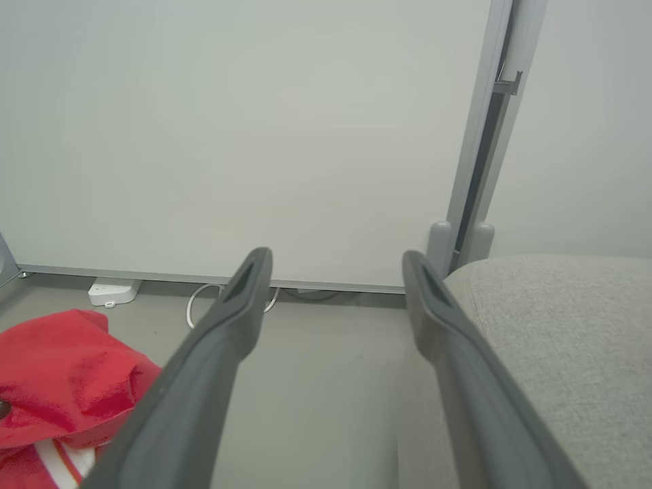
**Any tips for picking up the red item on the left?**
It's soft fabric, so pinch a raised fold and lift slowly so it doesn't drag or snag.

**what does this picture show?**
A gripper's view of a grey floor in front of pale panels, with red fabric on one side and a light grey upholstered piece on the other.

**Where along the depth axis is pixel (521, 319), counting from the camera? (Unit: millimetres) No need to be exact.**
252 millimeters

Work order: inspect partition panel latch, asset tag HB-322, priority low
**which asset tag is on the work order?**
The asset tag is HB-322.

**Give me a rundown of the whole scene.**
Two grey gripper fingers reach in from the bottom over a grey floor, with pale panels standing behind. A red fabric item with white stripes is at the lower left, and a light grey fabric-covered piece, probably a seat, fills the lower right. A white power strip or adapter and some cable sit on the floor near the bottom of the panel.

